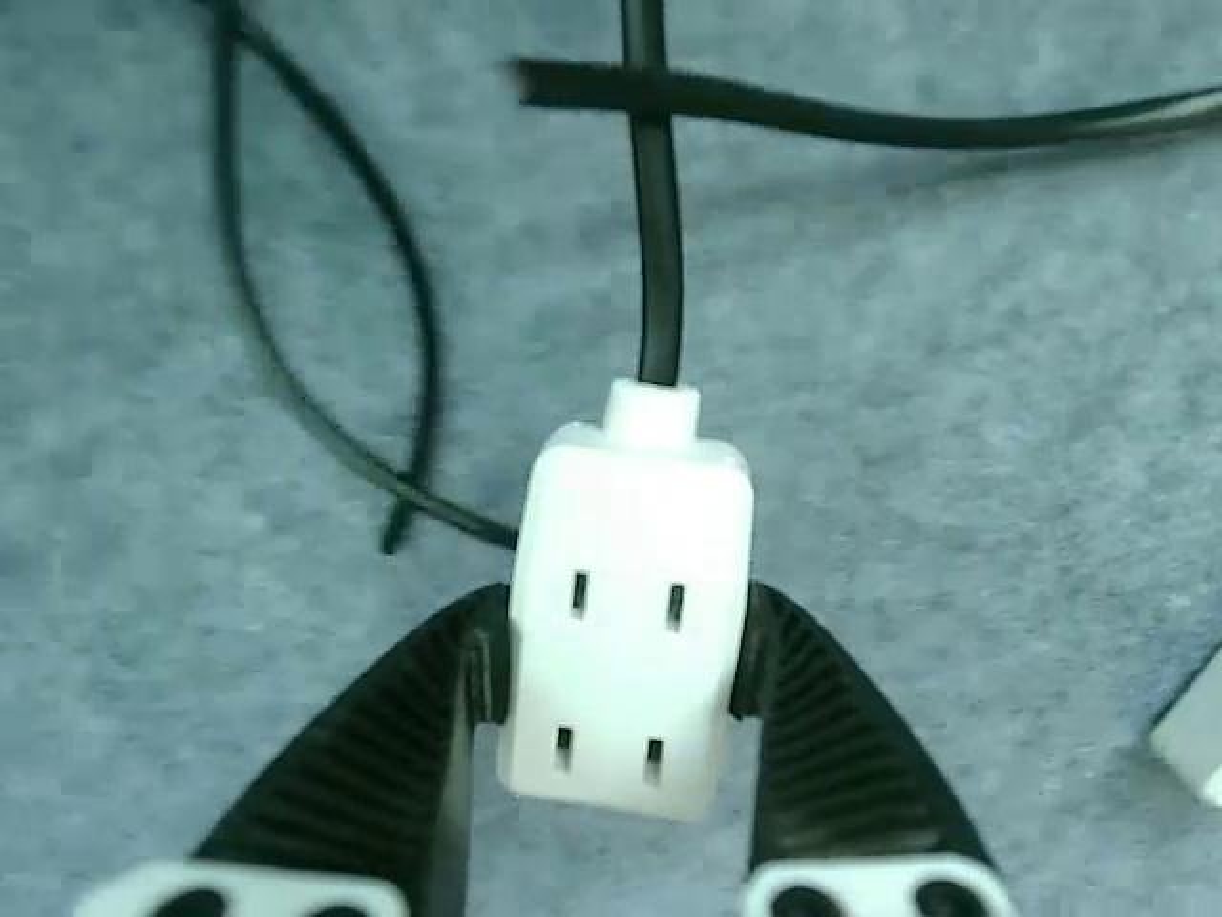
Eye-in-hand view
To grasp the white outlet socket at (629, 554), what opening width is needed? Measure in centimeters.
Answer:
3.1 cm.
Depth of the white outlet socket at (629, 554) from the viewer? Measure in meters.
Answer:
0.110 m.
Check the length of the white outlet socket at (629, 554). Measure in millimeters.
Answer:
56 mm.
